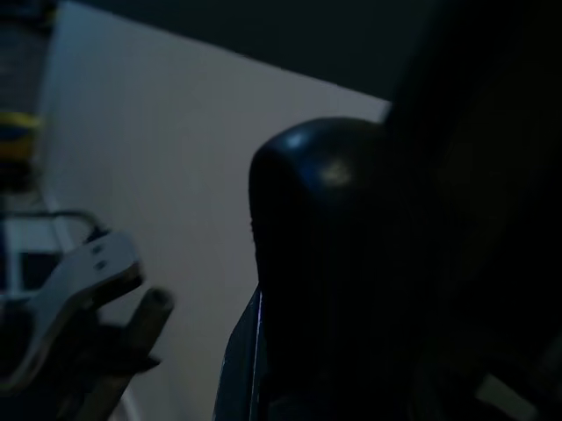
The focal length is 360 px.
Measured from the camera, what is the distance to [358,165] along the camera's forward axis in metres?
0.075

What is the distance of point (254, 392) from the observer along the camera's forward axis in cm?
6.5

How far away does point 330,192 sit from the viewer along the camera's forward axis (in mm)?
70

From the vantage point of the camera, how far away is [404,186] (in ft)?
0.252

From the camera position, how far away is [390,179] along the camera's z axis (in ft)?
0.247

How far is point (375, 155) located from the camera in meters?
0.079

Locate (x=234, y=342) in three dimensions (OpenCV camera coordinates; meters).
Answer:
(-0.010, 0.029, 0.074)

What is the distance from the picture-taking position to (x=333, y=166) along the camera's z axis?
0.243 feet

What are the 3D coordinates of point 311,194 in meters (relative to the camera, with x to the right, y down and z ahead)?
(0.006, -0.002, 0.072)

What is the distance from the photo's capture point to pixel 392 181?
0.075 meters

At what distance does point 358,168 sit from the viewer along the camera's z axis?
0.074 m
